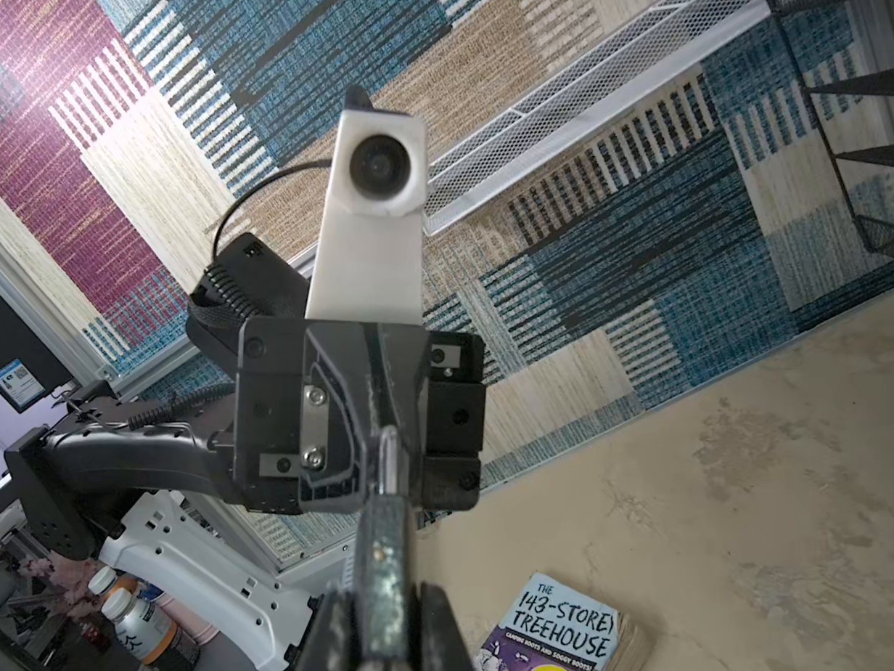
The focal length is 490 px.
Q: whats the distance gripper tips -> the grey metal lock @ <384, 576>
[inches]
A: 0.5 in
